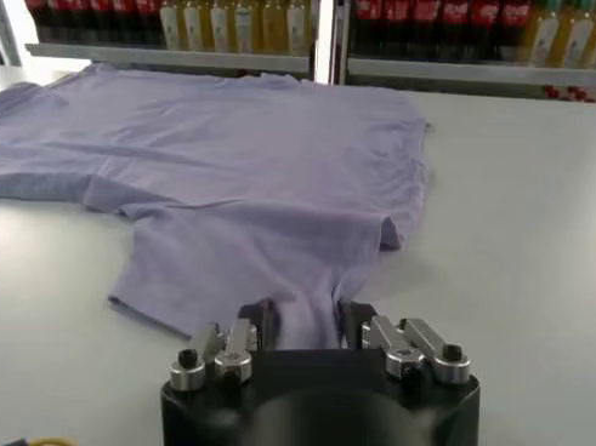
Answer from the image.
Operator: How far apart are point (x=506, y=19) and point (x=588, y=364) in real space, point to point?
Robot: About 0.938 meters.
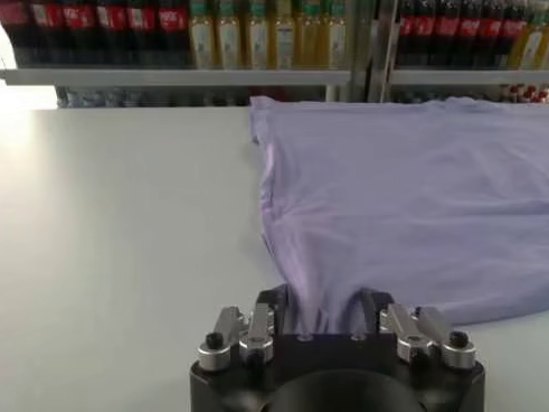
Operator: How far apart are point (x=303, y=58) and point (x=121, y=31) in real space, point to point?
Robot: About 0.450 meters.
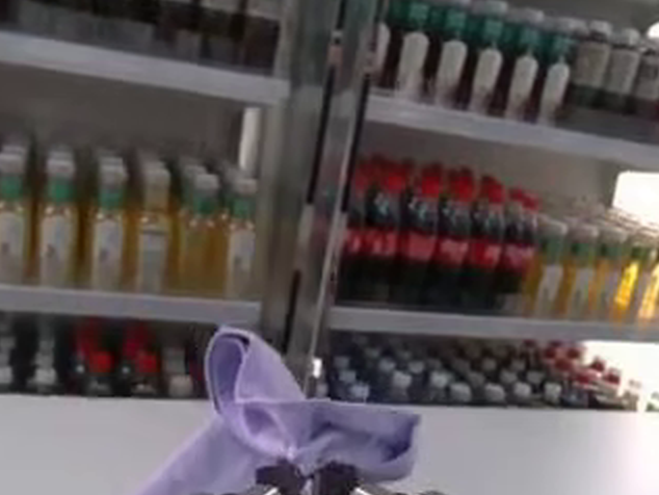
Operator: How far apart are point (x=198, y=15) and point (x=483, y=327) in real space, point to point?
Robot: About 0.745 meters.
